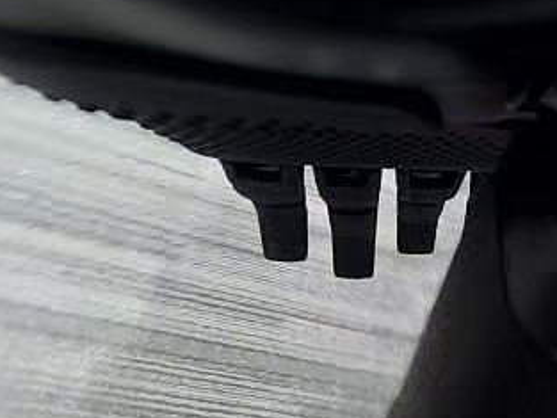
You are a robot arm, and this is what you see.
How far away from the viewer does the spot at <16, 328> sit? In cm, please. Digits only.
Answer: 57.9
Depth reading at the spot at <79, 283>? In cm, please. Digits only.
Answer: 59.9
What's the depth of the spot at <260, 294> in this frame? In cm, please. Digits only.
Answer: 61.4
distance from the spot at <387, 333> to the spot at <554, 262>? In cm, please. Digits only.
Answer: 57.9
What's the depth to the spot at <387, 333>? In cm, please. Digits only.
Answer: 61.4
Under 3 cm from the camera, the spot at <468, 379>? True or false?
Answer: False
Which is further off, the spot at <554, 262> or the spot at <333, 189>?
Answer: spot at <333, 189>
